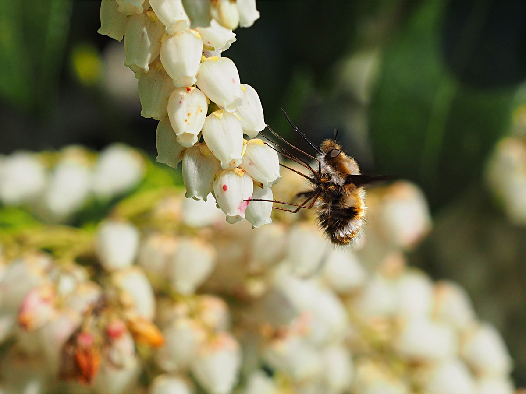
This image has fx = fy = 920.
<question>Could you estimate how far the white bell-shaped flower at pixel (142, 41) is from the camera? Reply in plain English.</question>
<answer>Maybe 9.5 cm.</answer>
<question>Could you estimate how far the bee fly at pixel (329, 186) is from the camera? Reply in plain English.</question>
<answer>Maybe 12.8 cm.</answer>
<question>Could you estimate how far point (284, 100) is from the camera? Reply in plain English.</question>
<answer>Maybe 17.9 cm.</answer>
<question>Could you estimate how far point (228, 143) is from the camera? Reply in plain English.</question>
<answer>Maybe 9.7 cm.</answer>
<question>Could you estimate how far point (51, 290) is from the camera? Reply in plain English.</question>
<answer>Maybe 13.5 cm.</answer>
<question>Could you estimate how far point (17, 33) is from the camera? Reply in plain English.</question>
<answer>Maybe 16.9 cm.</answer>
